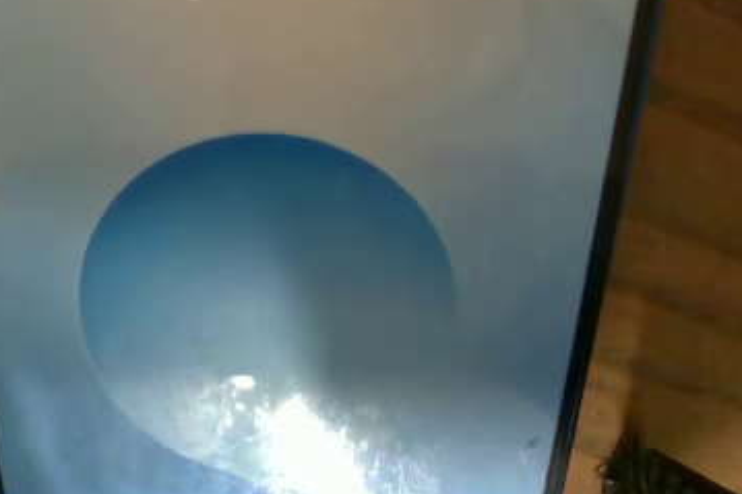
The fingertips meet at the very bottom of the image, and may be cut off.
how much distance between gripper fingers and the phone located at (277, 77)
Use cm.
Measured from the fingertips, the phone located at (277, 77) is 5.7 centimetres away.
